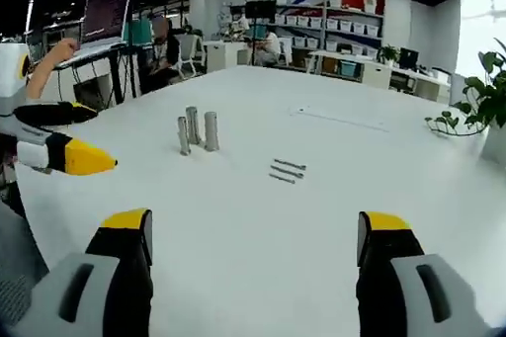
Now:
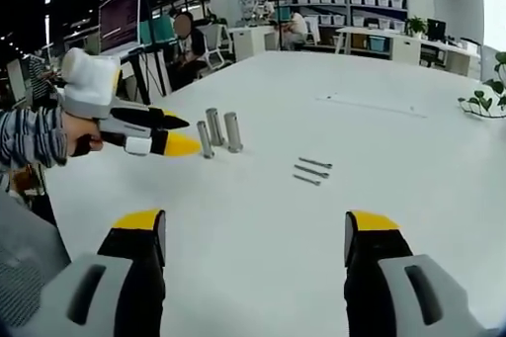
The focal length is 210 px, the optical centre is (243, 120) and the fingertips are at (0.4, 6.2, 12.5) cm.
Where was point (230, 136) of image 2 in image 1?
[208, 135]
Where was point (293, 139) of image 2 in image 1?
[267, 144]
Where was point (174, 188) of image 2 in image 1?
[153, 183]
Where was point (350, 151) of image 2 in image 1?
[323, 157]
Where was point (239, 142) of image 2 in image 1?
[216, 142]
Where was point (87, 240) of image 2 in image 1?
[59, 233]
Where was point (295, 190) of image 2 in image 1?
[272, 189]
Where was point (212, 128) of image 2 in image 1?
[191, 127]
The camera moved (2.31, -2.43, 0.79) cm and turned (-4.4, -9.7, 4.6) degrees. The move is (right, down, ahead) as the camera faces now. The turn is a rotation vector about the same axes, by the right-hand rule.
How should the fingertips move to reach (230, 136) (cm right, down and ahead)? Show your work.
Same point in image 1: (208, 135)
Lens distortion: too large to triangulate
Depth ≈ 33.1 cm
Right of the camera = (x − centre x) × depth ÷ focal length = (230 − 243) × 33.1 ÷ 210 = -2.0 cm
Down from the camera = (y − centre y) × depth ÷ focal length = (136 − 120) × 33.1 ÷ 210 = 2.5 cm
Offset = (right, down, depth) − fingertips = (-2.0, 2.5, 33.1) − (0.4, 6.2, 12.5) = (-2.4, -3.7, 20.6) cm
Would the fingertips close on that exact spot? no
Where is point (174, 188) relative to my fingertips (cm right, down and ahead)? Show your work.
Same point in image 1: (153, 183)
Lens distortion: too large to triangulate
Depth ≈ 27.9 cm
Right of the camera ≈ -10.0 cm
Down from the camera ≈ 9.7 cm
Offset = (right, down, depth) − fingertips = (-10.0, 9.7, 27.9) − (0.4, 6.2, 12.5) = (-10.4, 3.5, 15.4) cm
Would the fingertips close on that exact spot? no
